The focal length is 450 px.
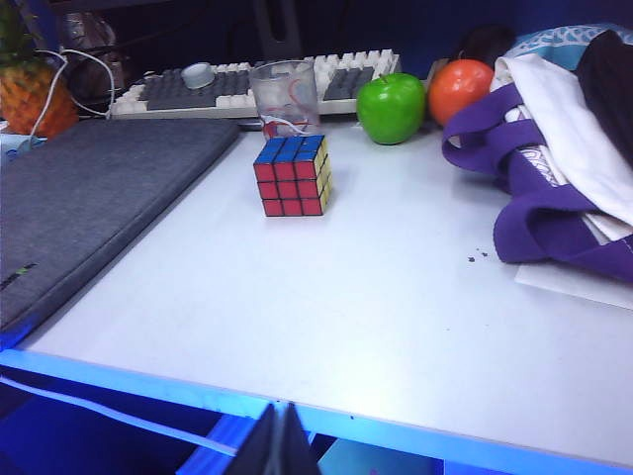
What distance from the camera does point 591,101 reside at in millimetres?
394

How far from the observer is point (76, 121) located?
713 mm

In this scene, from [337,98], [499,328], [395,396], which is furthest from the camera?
[337,98]

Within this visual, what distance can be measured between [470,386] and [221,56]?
2.298ft

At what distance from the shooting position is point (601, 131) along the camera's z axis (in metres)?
0.367

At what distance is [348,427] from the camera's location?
25.1cm

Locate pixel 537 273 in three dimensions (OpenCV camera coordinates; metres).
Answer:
(0.150, 0.026, 0.316)

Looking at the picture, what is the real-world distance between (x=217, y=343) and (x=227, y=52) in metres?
0.605

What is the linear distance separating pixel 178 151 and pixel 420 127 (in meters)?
0.298

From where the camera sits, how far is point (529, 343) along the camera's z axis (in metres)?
0.269

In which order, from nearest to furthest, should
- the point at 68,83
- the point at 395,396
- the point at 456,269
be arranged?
1. the point at 395,396
2. the point at 456,269
3. the point at 68,83

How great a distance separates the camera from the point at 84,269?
37.4 centimetres

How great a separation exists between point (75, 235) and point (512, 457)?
385mm

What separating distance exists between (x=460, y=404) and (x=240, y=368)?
13.3cm

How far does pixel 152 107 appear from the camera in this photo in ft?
2.211

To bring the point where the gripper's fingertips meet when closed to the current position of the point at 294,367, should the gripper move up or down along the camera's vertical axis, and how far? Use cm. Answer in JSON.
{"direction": "down", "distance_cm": 4.5}

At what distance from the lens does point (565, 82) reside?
0.420 m

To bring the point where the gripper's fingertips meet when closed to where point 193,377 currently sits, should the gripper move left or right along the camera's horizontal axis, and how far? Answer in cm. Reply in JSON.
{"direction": "left", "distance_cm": 7.2}

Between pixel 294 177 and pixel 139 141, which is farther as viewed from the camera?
pixel 139 141

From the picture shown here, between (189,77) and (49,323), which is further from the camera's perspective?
(189,77)

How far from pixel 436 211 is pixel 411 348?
0.523ft

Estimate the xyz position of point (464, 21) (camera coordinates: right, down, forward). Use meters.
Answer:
(0.200, -0.303, 0.638)

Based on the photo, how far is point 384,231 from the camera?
387 millimetres

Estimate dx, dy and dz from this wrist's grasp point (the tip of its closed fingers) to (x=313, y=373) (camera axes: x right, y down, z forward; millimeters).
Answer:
(3, 47, 178)

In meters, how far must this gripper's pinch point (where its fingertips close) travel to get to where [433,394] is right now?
0.178

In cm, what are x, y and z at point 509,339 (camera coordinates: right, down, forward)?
(11.4, 6.3, 27.3)

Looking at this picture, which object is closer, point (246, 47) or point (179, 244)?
point (179, 244)
